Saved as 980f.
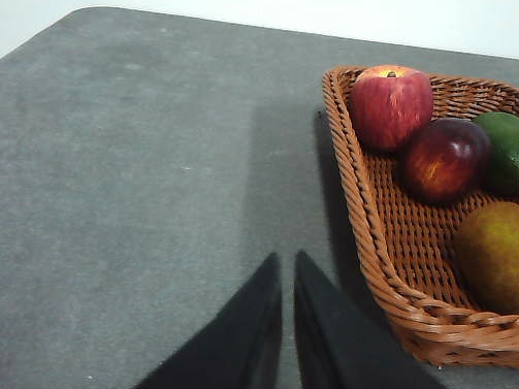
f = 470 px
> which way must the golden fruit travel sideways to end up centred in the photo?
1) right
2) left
2)
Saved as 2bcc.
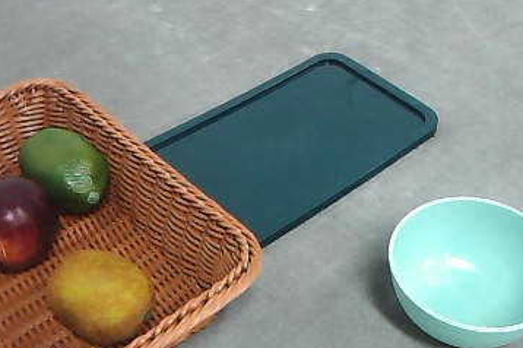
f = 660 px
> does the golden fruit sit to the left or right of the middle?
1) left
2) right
1)
